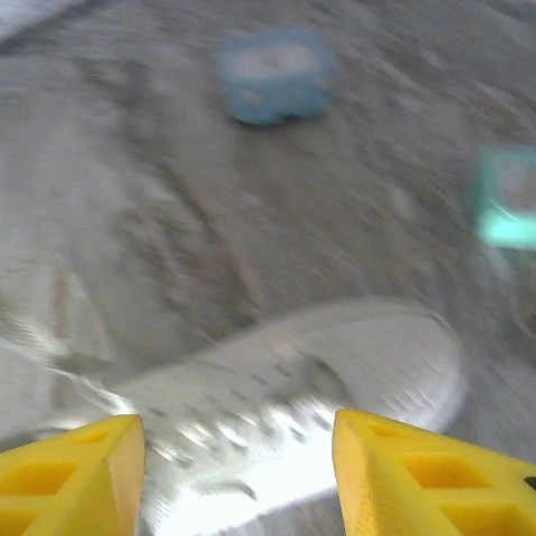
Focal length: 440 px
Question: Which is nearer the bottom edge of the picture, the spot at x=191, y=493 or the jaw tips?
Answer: the spot at x=191, y=493

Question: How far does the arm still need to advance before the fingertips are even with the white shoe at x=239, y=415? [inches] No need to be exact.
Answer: about 3 in

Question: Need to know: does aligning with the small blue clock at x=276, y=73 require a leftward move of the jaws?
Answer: no

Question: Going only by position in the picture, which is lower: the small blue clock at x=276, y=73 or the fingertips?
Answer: the fingertips

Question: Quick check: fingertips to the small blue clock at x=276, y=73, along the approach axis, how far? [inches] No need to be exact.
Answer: about 13 in

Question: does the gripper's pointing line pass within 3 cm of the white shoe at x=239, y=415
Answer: no

